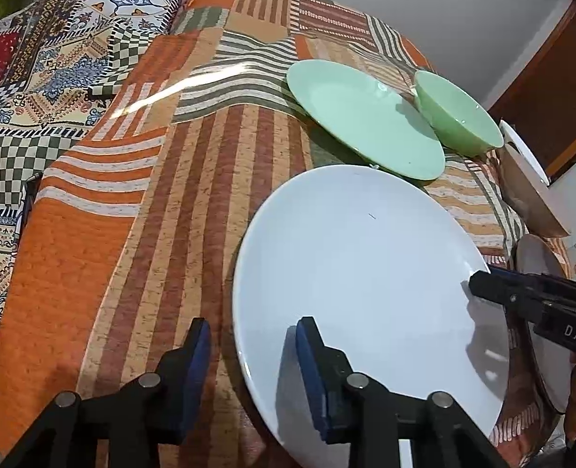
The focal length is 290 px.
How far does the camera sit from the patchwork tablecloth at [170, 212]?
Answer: Estimated at 17.2 cm.
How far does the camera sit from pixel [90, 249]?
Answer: Estimated at 14.2 cm.
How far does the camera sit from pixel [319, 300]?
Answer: Estimated at 13.8 cm.
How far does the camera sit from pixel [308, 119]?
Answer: Estimated at 23.7 cm.
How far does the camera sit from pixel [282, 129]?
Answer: Estimated at 21.0 cm.
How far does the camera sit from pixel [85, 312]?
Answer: Estimated at 11.7 cm.
